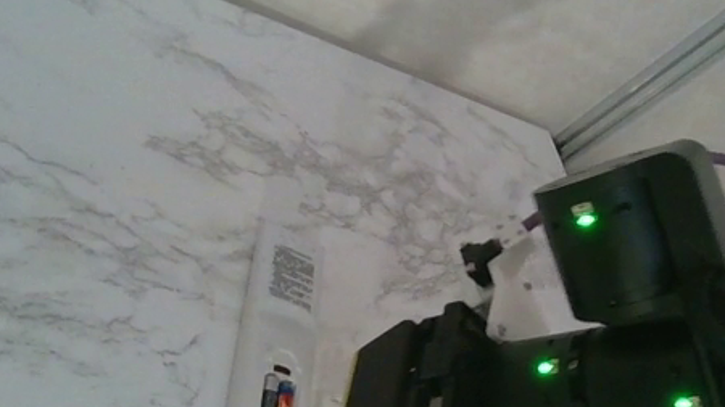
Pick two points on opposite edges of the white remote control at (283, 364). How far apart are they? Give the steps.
Physical size ≈ 5.4 cm
Edge pixels: (234, 356), (318, 370)
Size in pixels = √((318 - 234)² + (370 - 356)²) = 85 px
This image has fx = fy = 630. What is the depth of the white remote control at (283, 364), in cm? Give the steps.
Depth = focal length × physical size / size in pixels = 630 × 5.4 / 85 = 40.0 cm
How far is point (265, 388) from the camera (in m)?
0.366
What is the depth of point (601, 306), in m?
0.258
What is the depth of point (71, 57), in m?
0.402
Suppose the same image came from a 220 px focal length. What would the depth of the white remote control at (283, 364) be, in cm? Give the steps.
Depth = focal length × physical size / size in pixels = 220 × 5.4 / 85 = 14.0 cm
